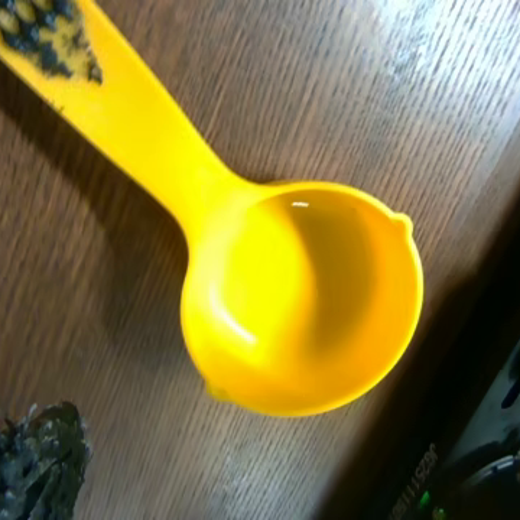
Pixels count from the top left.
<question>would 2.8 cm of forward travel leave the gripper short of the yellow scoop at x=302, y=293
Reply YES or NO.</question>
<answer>YES</answer>
